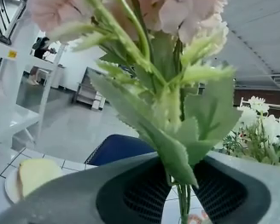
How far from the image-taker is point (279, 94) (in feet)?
7.981

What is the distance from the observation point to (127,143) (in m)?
0.646

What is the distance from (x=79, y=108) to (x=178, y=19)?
4.672 meters

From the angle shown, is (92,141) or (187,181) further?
(92,141)

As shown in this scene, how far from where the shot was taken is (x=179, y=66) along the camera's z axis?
86 mm

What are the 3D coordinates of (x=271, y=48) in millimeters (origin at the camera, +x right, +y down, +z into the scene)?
(2739, -1314, 1581)

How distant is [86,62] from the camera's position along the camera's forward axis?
155.37 inches

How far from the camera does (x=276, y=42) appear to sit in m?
1.351

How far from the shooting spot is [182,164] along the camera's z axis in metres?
0.085

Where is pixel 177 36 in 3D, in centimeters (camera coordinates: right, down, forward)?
(2.4, -5.3, 7.7)

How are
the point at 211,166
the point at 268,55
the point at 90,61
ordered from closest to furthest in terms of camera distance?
1. the point at 211,166
2. the point at 268,55
3. the point at 90,61

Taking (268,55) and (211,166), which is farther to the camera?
(268,55)

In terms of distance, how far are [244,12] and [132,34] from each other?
253.1 centimetres

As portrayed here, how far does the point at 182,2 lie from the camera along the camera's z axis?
0.063 meters

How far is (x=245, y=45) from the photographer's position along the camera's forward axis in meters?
1.986

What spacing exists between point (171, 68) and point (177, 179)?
0.289 feet

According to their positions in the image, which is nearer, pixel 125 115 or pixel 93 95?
pixel 125 115

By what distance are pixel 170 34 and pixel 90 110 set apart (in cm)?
469.1

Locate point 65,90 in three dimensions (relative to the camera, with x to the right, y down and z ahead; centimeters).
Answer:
(-256.5, -63.4, 434.3)

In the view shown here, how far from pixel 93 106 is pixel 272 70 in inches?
229.28

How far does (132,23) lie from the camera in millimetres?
83

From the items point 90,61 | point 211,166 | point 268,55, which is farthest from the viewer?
point 90,61

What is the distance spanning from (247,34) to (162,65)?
9.885 ft
